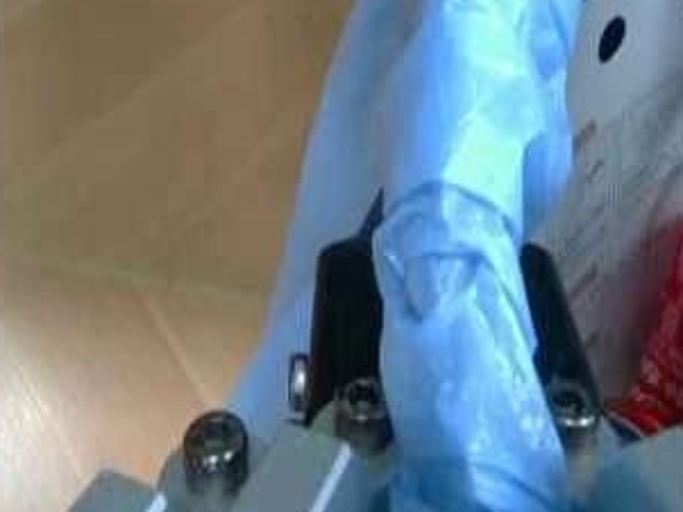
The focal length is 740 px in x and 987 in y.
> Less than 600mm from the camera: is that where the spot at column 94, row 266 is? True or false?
false
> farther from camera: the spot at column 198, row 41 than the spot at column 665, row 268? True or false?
true
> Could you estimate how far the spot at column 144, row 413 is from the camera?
approx. 808mm
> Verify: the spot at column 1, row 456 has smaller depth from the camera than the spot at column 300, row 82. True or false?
true
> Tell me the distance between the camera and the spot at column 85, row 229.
approx. 835mm
